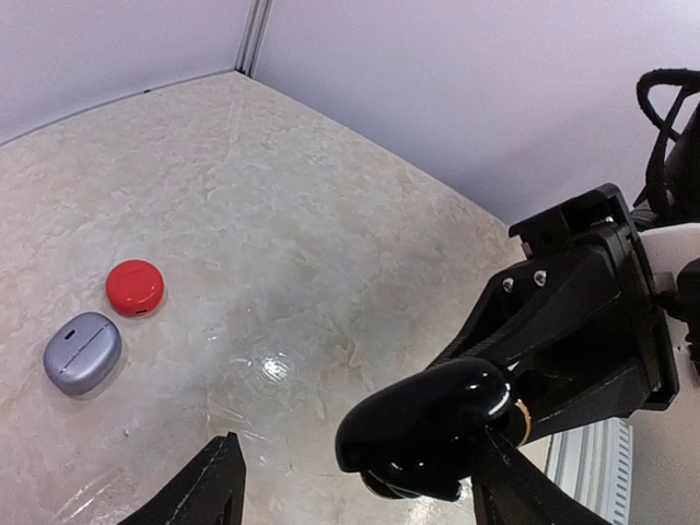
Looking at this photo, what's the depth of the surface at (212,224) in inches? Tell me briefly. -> The distance from the camera to the surface at (212,224) is 14.5 inches.
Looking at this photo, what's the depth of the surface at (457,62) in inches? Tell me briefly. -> The distance from the camera to the surface at (457,62) is 22.0 inches.
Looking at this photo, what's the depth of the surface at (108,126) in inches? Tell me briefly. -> The distance from the camera to the surface at (108,126) is 16.8 inches.
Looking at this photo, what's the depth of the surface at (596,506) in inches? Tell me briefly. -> The distance from the camera to the surface at (596,506) is 10.5 inches.
